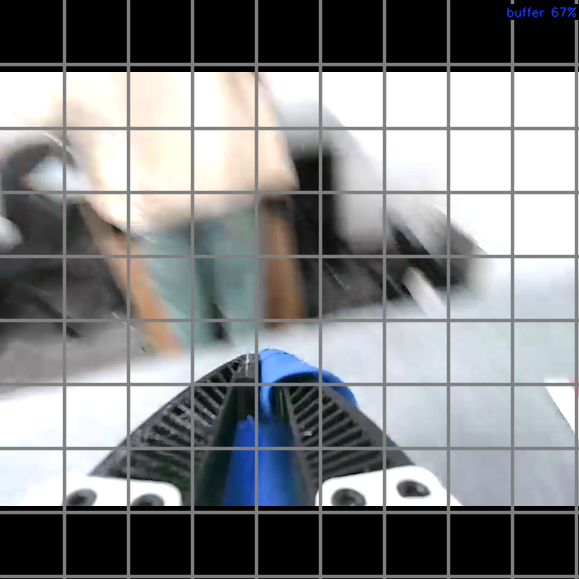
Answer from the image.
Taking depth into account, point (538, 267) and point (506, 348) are 69.4cm apart.
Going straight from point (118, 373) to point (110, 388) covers 2.5cm.
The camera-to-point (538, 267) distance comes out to 106.1cm.
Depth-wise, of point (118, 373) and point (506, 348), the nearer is point (506, 348).
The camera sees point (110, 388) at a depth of 55.8cm.
